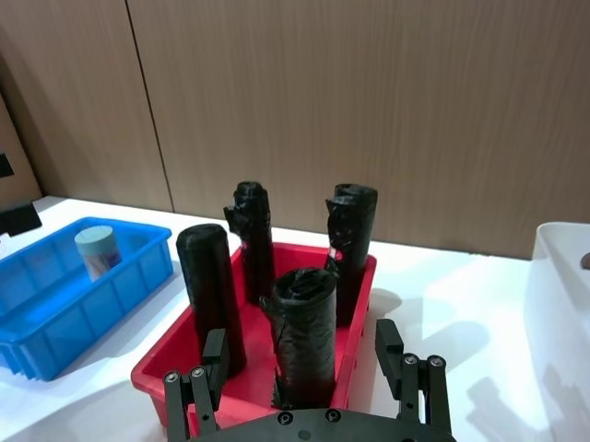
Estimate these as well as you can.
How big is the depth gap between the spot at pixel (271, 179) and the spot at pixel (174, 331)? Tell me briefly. By about 294 mm.
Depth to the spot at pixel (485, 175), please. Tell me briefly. Close to 503 mm.
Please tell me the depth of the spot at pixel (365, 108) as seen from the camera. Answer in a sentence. The depth is 525 mm.
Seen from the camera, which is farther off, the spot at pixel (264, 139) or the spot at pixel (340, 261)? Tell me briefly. Looks like the spot at pixel (264, 139).
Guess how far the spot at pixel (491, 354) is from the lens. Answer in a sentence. That's 376 mm.
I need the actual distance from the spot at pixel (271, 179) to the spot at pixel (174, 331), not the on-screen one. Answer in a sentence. It comes to 352 mm.
